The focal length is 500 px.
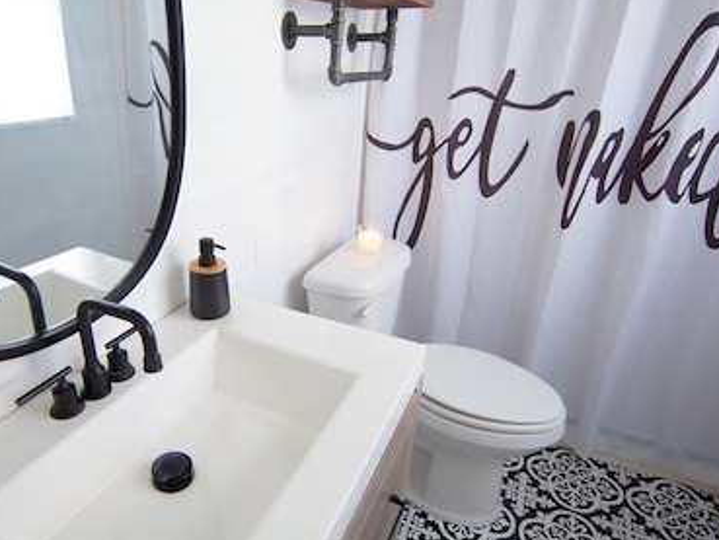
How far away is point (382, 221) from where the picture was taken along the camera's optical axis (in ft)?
6.15

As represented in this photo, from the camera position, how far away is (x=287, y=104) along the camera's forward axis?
1.23 meters

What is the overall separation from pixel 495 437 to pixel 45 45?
1327 mm

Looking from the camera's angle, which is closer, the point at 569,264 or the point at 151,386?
the point at 151,386

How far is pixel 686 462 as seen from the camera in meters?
1.89

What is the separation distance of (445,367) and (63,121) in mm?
1242

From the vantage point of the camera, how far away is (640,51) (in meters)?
1.51

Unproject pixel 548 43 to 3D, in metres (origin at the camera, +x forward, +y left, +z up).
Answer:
(1.58, -0.52, 0.65)

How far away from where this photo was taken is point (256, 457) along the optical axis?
32.9 inches

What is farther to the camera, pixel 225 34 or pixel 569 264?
pixel 569 264

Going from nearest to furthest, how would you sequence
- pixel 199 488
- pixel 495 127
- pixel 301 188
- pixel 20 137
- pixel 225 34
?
pixel 20 137 < pixel 199 488 < pixel 225 34 < pixel 301 188 < pixel 495 127

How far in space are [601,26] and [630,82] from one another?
18cm

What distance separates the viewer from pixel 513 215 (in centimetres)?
178

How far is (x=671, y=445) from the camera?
1.89m

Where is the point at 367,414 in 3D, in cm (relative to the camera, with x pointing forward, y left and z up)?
(78, 0, -22)

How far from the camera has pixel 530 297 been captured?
1.85 meters

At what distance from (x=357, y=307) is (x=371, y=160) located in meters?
0.62

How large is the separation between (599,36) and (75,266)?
4.94 ft

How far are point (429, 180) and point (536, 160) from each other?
327mm

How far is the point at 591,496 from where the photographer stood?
70.9 inches

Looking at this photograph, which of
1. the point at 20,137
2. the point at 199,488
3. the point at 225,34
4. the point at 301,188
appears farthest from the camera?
the point at 301,188

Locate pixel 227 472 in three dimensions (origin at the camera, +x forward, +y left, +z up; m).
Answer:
(0.80, 0.22, -0.34)

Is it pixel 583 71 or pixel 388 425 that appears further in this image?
pixel 583 71
